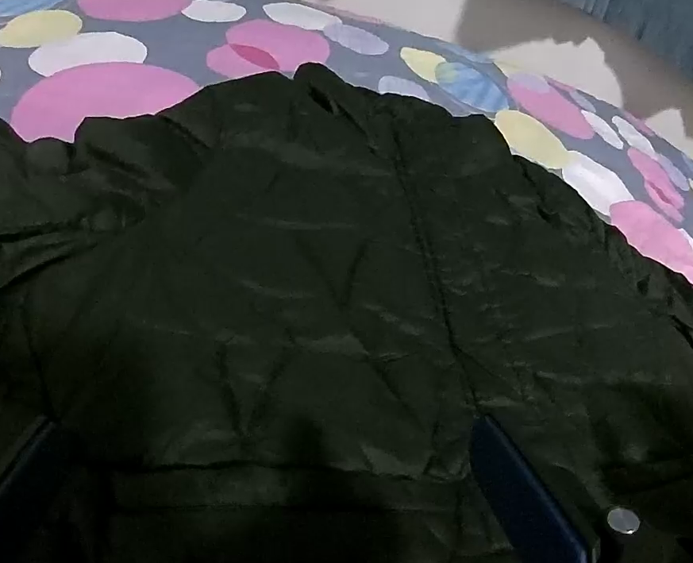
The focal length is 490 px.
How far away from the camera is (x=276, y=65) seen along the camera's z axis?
1.529 feet

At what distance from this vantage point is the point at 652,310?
1.185 feet

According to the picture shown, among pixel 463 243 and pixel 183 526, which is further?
pixel 463 243

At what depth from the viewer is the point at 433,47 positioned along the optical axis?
62.6 centimetres

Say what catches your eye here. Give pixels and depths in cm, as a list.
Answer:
- black jacket (334, 275): 26.3 cm

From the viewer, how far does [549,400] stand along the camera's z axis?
261mm

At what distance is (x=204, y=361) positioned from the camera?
19.4cm

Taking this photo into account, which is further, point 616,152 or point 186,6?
point 616,152

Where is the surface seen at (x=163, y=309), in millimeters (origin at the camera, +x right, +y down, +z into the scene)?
(-80, 12, 205)

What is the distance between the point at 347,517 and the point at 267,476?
0.104ft

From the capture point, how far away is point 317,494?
0.16 m

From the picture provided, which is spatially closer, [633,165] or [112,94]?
[112,94]

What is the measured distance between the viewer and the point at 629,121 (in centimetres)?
76.0

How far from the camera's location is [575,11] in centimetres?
74.7

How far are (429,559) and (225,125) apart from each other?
292 mm

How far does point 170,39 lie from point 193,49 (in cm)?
3.4

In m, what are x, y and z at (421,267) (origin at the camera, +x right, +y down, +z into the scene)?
(0.047, -0.009, 0.300)

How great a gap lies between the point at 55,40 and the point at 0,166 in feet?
0.95
